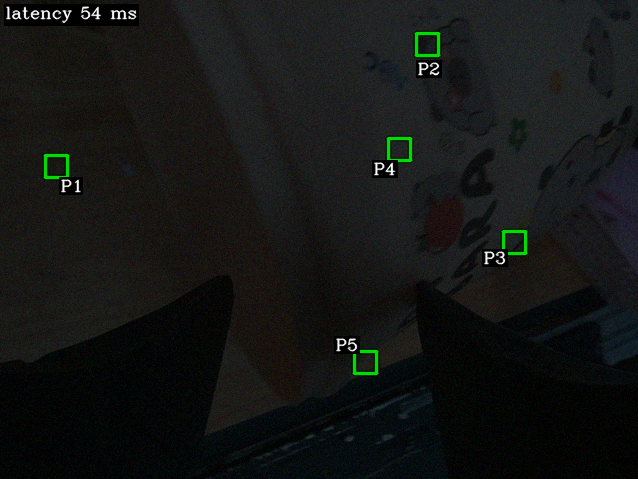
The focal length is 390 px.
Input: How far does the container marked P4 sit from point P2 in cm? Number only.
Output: 3.5
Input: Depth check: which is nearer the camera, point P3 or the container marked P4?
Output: container marked P4
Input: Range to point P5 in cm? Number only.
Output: 38.0
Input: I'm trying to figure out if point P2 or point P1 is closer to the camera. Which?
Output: point P2
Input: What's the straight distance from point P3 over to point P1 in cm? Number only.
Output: 30.0
